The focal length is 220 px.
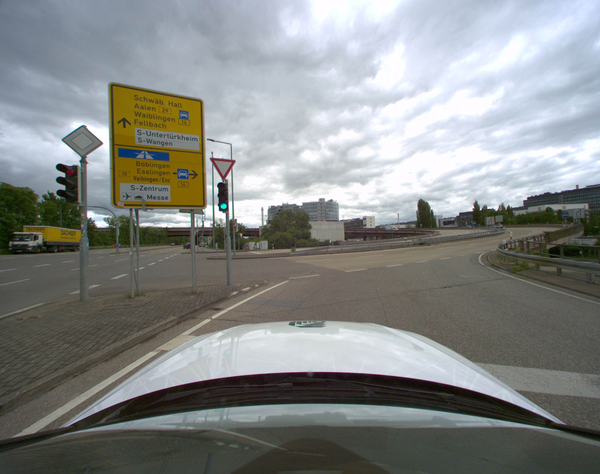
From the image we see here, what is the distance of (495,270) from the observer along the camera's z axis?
33.0 ft

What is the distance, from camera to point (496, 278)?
8.40 meters

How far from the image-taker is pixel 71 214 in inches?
1896

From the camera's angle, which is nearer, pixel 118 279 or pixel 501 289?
pixel 501 289

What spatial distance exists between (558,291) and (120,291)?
12993 mm

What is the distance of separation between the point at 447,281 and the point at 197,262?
1585 centimetres

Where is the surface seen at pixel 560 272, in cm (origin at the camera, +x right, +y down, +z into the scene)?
(940, 132, 823)

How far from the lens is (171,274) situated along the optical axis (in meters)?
11.2

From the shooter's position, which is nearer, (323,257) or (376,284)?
(376,284)

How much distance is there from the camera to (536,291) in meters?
6.18

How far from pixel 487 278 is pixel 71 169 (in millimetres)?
13051

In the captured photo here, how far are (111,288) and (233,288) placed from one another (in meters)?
4.63

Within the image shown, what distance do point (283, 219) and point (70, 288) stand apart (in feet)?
230

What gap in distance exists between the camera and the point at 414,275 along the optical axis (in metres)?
9.08

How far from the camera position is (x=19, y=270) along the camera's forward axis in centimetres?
1247

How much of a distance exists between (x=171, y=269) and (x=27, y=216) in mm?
43041

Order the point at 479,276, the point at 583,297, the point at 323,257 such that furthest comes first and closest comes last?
1. the point at 323,257
2. the point at 479,276
3. the point at 583,297

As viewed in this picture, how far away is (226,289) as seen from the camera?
6.70 m

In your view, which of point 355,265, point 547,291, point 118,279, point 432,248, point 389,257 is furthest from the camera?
point 432,248

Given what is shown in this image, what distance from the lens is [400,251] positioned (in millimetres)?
23597

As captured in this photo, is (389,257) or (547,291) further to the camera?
(389,257)

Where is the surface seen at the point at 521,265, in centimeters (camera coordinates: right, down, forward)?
(1012, 137, 1045)

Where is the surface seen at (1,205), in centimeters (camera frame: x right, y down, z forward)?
(-4239, -411, 3141)
